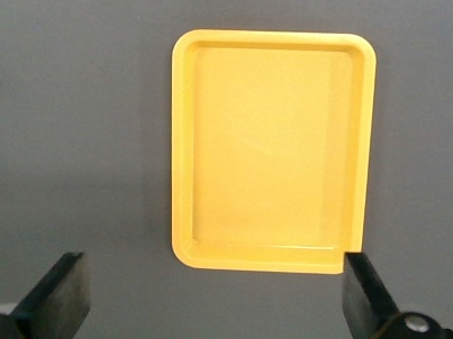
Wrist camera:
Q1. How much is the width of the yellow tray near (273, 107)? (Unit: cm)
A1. Roughly 26.5 cm

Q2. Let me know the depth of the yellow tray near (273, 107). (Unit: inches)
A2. Roughly 23.9 in

